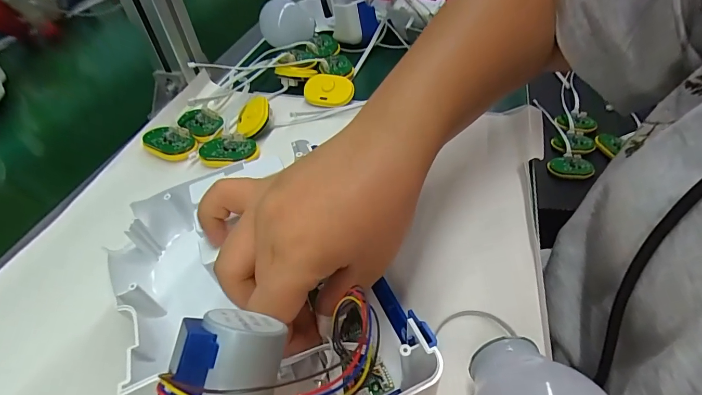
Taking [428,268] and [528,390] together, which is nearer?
[528,390]

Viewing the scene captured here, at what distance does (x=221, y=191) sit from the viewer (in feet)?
0.610

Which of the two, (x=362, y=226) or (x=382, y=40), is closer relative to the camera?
(x=362, y=226)

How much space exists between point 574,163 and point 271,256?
0.480m

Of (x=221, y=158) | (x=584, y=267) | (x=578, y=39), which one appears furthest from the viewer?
(x=221, y=158)

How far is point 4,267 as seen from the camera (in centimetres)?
27.4

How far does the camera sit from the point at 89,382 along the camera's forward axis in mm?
219

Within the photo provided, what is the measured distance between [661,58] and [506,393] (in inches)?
8.12

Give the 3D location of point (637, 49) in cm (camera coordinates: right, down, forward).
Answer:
(16.8, -8.7, 22.0)

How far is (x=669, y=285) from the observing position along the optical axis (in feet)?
0.594

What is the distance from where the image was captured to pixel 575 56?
24.7cm

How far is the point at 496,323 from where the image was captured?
0.706 ft

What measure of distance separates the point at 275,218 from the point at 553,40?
0.717ft

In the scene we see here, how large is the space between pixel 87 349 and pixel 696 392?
320 millimetres

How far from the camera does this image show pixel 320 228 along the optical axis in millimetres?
156

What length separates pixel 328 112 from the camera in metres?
0.383

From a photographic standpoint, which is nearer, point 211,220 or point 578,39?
point 211,220

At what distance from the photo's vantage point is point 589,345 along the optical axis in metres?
0.261

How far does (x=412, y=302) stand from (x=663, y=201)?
0.470ft

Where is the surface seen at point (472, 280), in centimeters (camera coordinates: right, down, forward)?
(8.0, 5.4, 24.7)

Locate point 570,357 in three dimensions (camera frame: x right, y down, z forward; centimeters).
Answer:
(15.8, 11.5, 27.1)

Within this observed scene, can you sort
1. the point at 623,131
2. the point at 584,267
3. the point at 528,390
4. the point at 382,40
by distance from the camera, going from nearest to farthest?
1. the point at 528,390
2. the point at 584,267
3. the point at 382,40
4. the point at 623,131

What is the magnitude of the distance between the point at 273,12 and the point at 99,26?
499 millimetres
